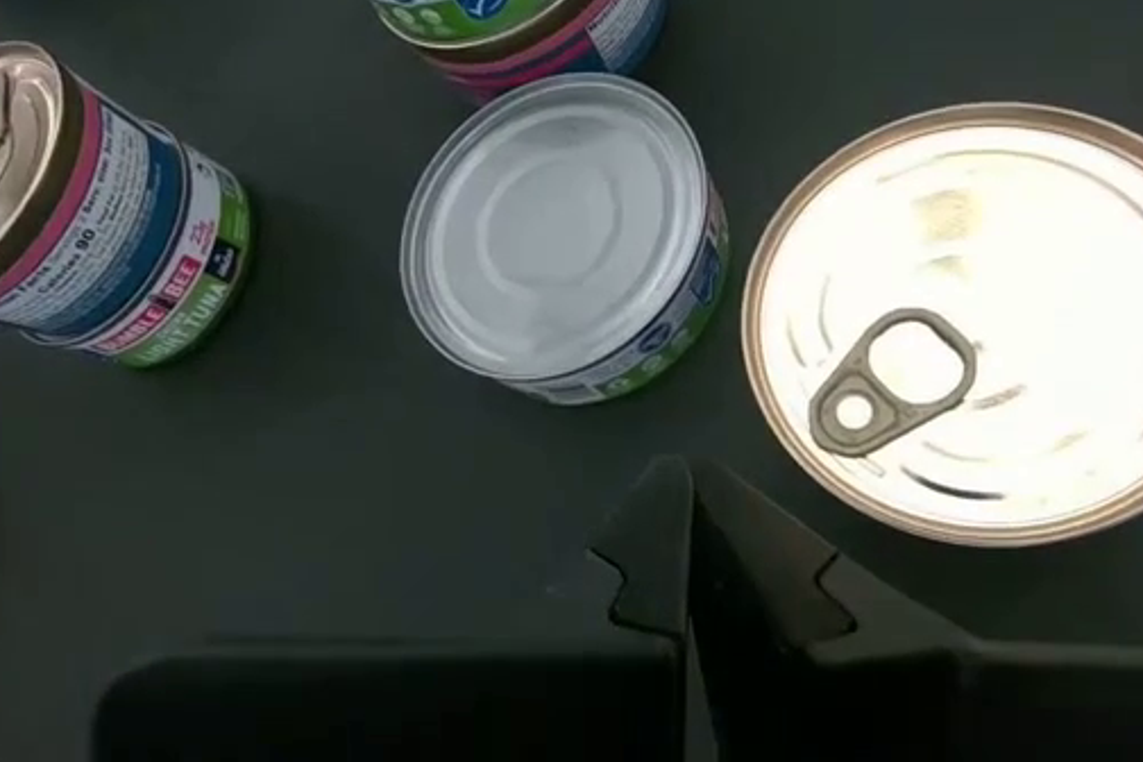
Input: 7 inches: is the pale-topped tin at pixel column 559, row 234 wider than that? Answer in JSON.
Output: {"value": false}
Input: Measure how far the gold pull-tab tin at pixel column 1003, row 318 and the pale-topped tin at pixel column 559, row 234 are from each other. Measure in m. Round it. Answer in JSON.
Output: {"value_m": 0.10}
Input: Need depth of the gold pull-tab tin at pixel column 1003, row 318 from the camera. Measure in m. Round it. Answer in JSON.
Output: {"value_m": 0.13}
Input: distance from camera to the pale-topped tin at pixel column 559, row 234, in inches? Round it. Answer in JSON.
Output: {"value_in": 7}
